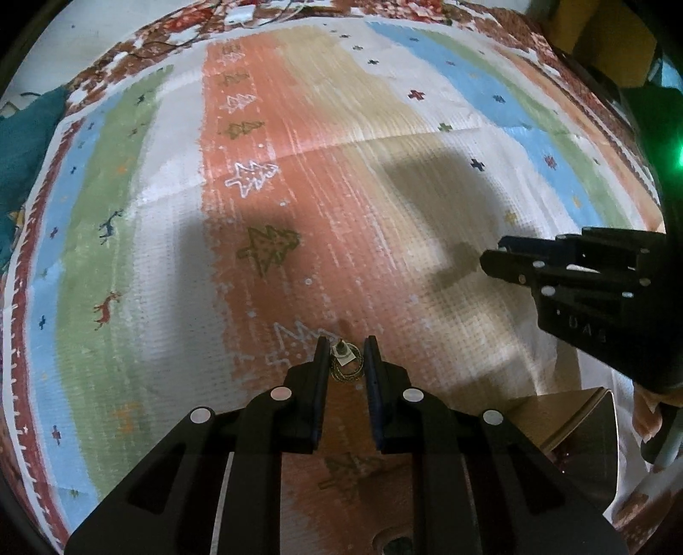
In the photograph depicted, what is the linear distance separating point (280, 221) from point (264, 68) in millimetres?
263

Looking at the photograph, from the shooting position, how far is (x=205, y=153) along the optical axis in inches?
7.51

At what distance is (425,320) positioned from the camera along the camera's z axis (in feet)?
0.51

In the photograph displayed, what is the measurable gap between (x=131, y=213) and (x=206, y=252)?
101 mm

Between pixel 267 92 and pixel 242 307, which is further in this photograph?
pixel 267 92

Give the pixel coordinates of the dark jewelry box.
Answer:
(572,431)

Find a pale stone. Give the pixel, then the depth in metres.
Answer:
[343, 361], 0.118 metres

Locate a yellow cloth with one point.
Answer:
(605, 38)

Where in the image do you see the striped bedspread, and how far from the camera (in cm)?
(363,179), 18.8 cm

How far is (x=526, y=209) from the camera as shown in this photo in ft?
0.63

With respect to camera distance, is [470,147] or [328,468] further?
[470,147]

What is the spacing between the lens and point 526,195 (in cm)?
19.7

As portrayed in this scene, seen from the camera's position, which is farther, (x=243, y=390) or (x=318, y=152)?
(x=318, y=152)

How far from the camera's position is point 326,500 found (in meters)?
0.11

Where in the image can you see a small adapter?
(243, 15)

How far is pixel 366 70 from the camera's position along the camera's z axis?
0.26 metres

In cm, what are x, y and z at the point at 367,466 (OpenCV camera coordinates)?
(1.2, 10.5, 12.2)

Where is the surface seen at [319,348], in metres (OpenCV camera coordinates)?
(-0.012, 0.029, 0.112)

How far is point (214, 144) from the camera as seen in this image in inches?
7.69

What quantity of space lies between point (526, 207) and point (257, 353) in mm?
247

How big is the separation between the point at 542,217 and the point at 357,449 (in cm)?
24.5

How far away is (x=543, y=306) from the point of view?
0.09 meters
